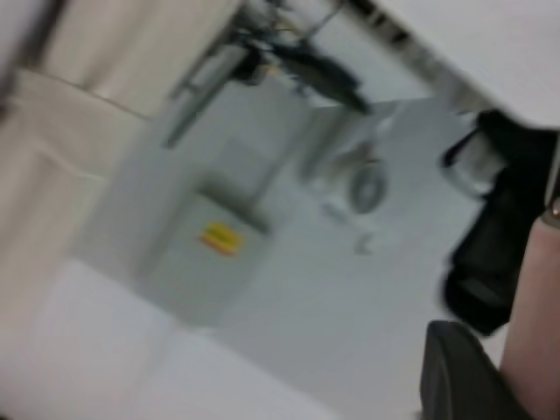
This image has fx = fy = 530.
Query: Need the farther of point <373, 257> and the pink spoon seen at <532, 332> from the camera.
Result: Point <373, 257>
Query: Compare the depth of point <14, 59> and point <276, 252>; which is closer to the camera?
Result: Point <14, 59>
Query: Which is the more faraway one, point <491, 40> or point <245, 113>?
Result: Point <245, 113>
